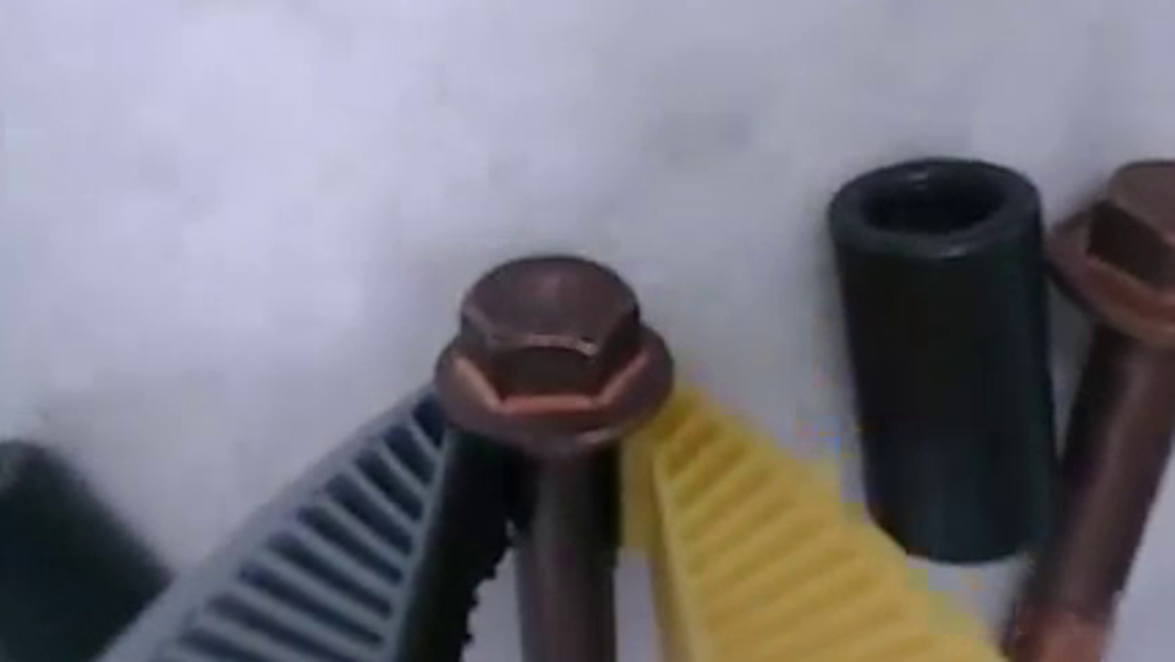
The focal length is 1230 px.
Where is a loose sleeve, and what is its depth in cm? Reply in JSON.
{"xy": [945, 358], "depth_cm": 10.6}
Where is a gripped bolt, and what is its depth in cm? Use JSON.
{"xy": [553, 358], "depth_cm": 9.8}
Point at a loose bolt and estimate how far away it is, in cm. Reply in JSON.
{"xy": [1151, 388], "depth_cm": 11.3}
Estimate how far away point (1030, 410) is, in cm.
10.9
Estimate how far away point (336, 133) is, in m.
0.112
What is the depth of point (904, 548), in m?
0.118
